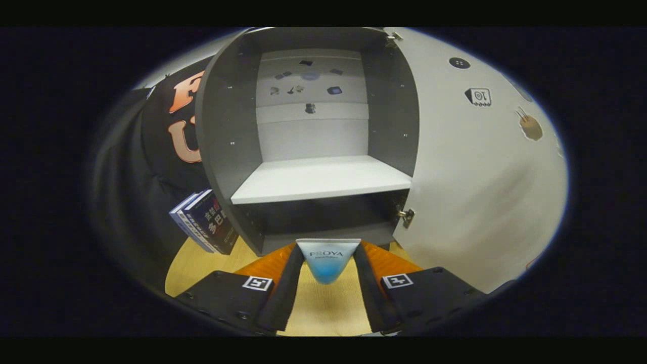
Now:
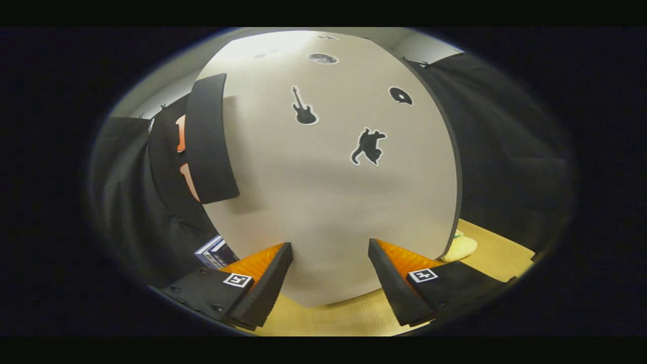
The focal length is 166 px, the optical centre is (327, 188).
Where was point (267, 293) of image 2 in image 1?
on the gripper
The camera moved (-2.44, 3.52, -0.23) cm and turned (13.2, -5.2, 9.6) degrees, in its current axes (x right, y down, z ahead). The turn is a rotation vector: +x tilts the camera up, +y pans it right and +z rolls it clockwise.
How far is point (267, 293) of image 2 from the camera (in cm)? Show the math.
In image 1: it moves with the camera, so can't triangulate
Depth ≈ 7.9 cm
